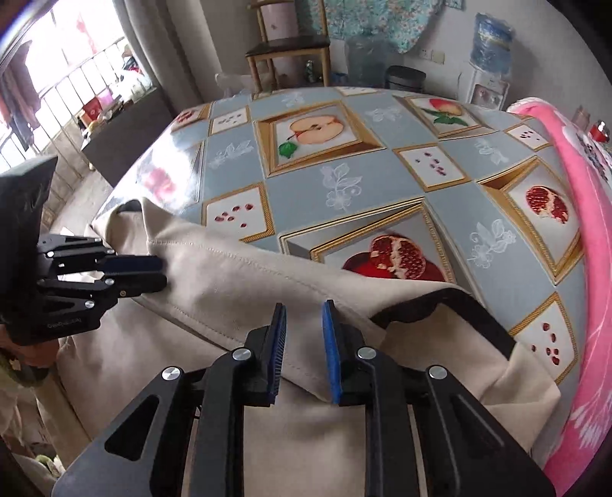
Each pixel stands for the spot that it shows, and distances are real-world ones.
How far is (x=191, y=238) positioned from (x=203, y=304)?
0.058 meters

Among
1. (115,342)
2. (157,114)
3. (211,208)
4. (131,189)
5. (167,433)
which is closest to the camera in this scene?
(167,433)

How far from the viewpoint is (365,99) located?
0.966 feet

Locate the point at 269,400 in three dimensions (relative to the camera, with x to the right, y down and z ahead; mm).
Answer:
(-11, 49, 68)

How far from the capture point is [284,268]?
0.144 m

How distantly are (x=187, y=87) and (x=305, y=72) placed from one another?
32.04 inches

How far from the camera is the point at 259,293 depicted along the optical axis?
0.139m

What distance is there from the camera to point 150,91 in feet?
2.855

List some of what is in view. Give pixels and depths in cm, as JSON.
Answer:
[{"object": "garment", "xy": [229, 267], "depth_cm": 15.0}]

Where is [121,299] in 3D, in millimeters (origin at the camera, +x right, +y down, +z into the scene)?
(-168, 42, 168)

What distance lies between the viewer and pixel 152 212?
0.627 ft

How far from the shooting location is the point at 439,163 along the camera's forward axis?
0.708 ft

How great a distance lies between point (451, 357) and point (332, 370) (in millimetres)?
98

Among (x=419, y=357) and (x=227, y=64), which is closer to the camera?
(x=419, y=357)

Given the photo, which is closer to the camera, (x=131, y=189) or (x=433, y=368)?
(x=433, y=368)

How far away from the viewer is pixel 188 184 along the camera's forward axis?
252 millimetres

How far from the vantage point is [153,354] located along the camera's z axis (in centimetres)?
14.3

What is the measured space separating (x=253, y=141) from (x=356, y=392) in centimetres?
29.3
